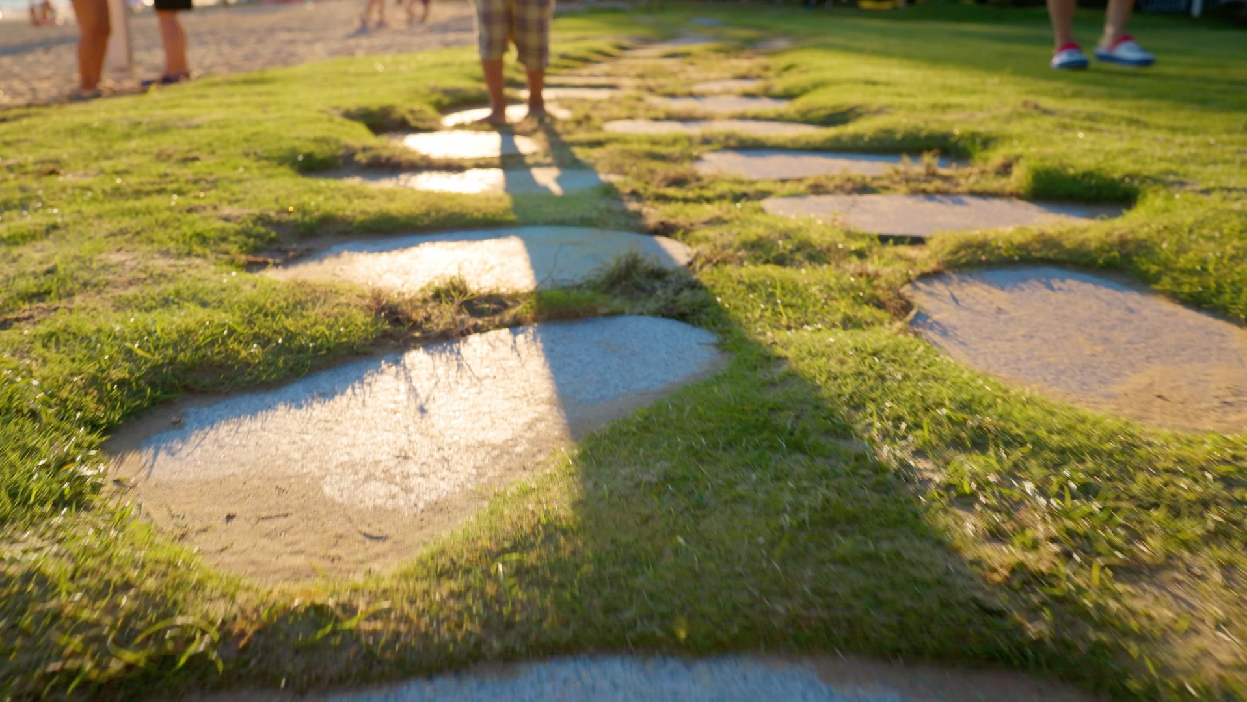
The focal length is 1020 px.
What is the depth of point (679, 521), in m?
1.184
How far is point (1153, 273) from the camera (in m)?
1.918
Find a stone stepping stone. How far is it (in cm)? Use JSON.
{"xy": [395, 442], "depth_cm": 137.1}
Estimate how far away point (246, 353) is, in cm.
156.1
